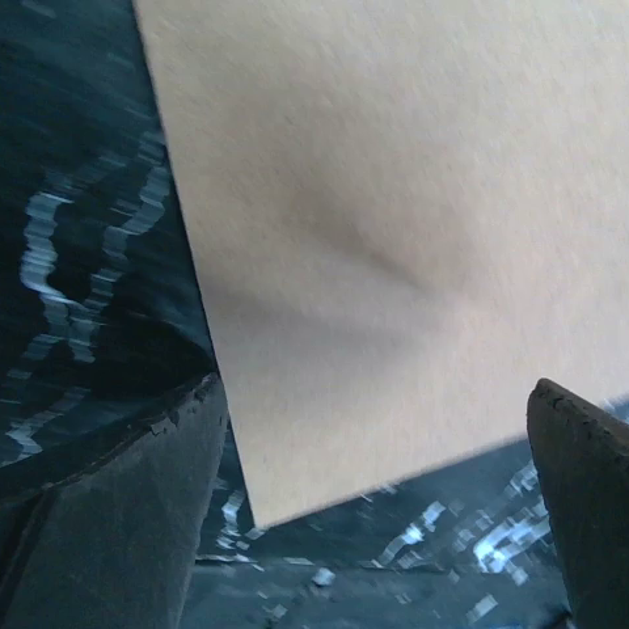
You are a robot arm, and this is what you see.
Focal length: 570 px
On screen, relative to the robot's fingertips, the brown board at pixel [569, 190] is higher.
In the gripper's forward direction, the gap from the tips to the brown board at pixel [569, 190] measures 46 millimeters.
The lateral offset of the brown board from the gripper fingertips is 54 millimeters right.
